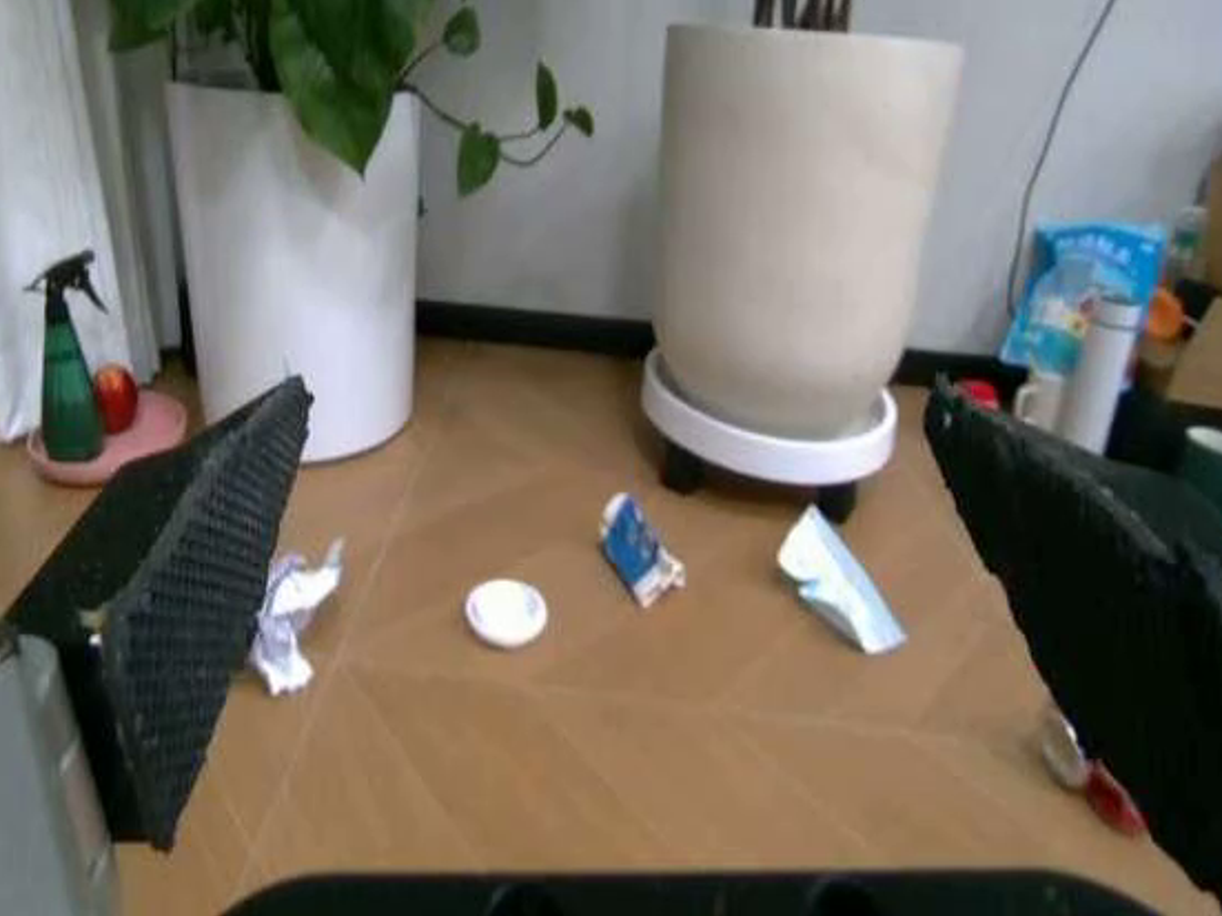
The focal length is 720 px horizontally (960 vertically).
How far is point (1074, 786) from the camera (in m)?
0.704
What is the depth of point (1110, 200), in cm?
139.9
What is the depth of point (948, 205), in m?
1.442
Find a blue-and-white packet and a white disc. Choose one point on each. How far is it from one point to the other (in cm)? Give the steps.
Blue-and-white packet: at (635, 546), depth ≈ 92.9 cm
White disc: at (504, 617), depth ≈ 85.4 cm
Offset across the image ≈ 17.3 cm
Depth offset = 92.9 - 85.4 = 7.5 cm
Distance = √(offset across the image² + depth offset²) = √(17.3² + 7.5²) = 18.9 cm
